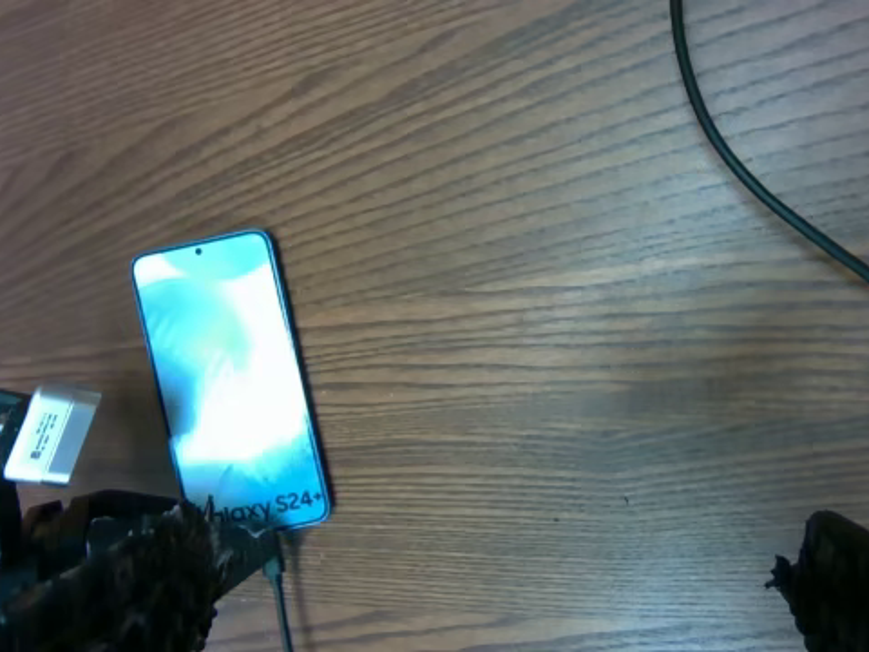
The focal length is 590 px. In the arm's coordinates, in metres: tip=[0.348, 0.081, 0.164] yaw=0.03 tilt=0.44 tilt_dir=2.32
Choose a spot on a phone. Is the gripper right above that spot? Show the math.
Phone: pixel (207, 281)
Going straight down, the gripper lands at: (636, 363)
Error right in the image ~ -0.233 m
Error up in the image ~ 0.033 m
Image right, in the arm's axes = (cos(yaw), sin(yaw)) = (cos(0.03), sin(0.03)) = (1.000, 0.030)
Image up, in the arm's axes = (-sin(yaw), cos(yaw)) = (-0.030, 1.000)
Move = error right * image right + error up * image up = -0.233 * (1.000, 0.030) + 0.033 * (-0.030, 1.000) = (-0.234, 0.026) m
New position = tip + move = (0.348, 0.081) + (-0.234, 0.026) = (0.114, 0.107) m
Distance to move = sqrt((-0.234)**2 + 0.026**2) = 0.235 m
Lined up (within 0.02 m)? 0.235 >= 0.02, so no
